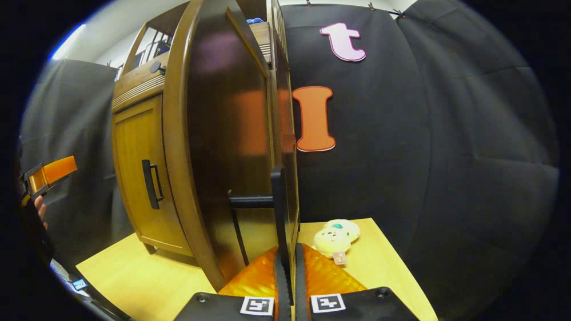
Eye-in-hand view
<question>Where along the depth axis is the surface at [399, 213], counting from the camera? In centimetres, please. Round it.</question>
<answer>77</answer>
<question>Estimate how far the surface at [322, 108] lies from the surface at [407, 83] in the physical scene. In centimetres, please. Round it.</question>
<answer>49</answer>
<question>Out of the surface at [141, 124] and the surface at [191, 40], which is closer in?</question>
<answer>surface at [191, 40]</answer>
